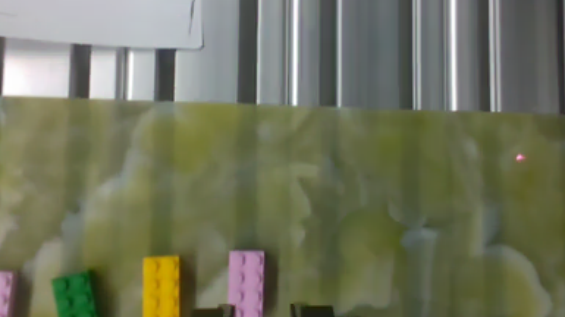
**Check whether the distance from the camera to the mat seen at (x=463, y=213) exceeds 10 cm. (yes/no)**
yes

